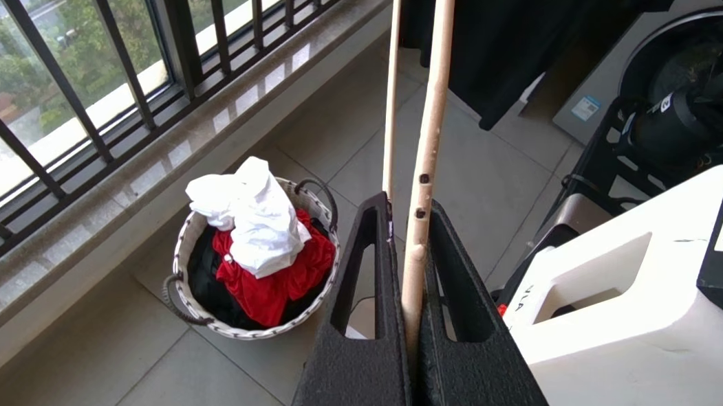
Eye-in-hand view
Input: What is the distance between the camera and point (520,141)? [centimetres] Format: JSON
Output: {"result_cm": 182.6}
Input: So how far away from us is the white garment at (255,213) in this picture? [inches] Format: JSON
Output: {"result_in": 37.7}
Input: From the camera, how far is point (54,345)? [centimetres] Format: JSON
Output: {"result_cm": 118.8}
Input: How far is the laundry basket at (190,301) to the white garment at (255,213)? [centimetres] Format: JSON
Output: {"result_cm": 25.1}
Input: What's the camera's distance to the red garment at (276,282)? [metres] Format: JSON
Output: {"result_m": 1.020}
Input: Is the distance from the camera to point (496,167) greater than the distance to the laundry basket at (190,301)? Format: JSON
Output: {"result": true}
